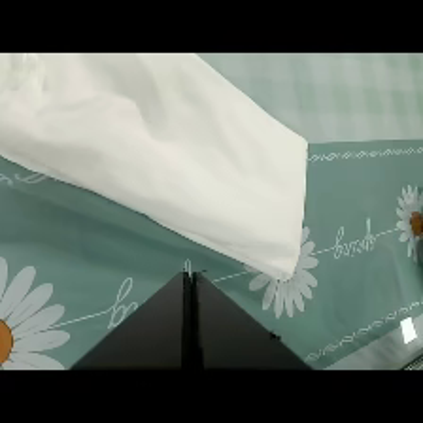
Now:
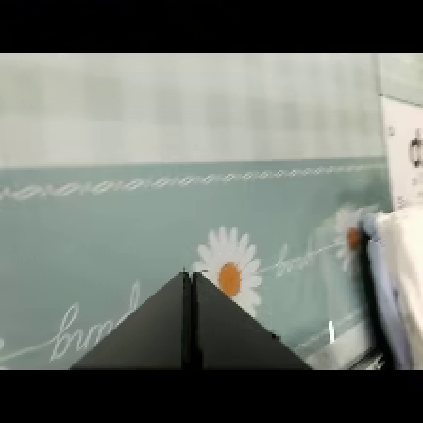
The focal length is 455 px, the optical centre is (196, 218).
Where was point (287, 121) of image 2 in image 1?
[342, 102]
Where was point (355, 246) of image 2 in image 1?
[418, 231]
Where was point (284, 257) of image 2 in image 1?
[340, 240]
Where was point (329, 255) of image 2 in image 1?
[390, 239]
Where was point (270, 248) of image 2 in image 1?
[326, 230]
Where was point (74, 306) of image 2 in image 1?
[129, 279]
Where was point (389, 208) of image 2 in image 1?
out of view
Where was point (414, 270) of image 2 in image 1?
out of view
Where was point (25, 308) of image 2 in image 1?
[84, 279]
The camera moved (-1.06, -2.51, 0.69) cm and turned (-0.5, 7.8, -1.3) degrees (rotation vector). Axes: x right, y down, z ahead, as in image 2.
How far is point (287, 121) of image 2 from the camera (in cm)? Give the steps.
Same point in image 1: (342, 102)
Lens distortion: small
Corrected for the turn = (342, 102) rotated by (0.5, -7.8, 1.3) degrees = (279, 104)
Shift in y = 104 - 121 = -17 px
Pixels from centre = 104 - 218 = -114 px
Depth = (focal length · move down - pixels from centre · move ahead) / shift = (455 · (-2.51) - (-114) · 0.69) / (-17) = (-1142.05 - (-78.66)) / (-17) = -1063.39 / (-17) = 62.6 cm
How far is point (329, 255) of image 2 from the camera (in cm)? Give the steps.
Same point in image 1: (390, 239)
Lens distortion: small
Corrected for the turn = (390, 239) rotated by (0.5, -7.8, 1.3) degrees = (320, 238)
Shift in y = 238 - 255 = -17 px
Pixels from centre = 238 - 218 = 20 px
Depth = (focal length · move down - pixels from centre · move ahead) / shift = (455 · (-2.51) - 20 · 0.69) / (-17) = (-1142.05 - 13.8) / (-17) = -1155.85 / (-17) = 68.0 cm
